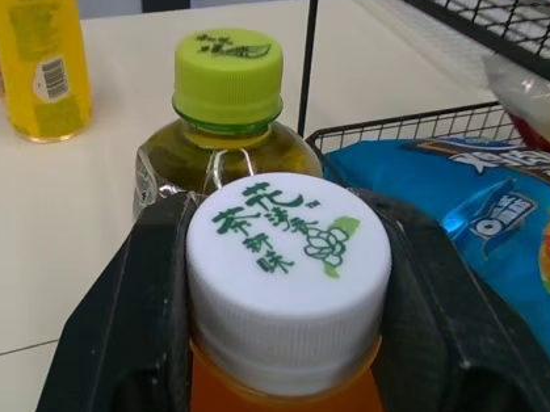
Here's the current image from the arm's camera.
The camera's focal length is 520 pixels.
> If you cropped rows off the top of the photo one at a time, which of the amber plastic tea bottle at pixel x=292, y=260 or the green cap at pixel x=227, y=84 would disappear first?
the green cap
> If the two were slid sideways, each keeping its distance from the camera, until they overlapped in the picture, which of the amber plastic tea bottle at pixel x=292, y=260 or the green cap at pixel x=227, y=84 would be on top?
the amber plastic tea bottle
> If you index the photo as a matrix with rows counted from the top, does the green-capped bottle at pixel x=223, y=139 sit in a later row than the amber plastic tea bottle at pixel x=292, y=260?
no
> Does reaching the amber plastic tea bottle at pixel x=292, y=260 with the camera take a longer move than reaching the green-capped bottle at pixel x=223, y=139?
no
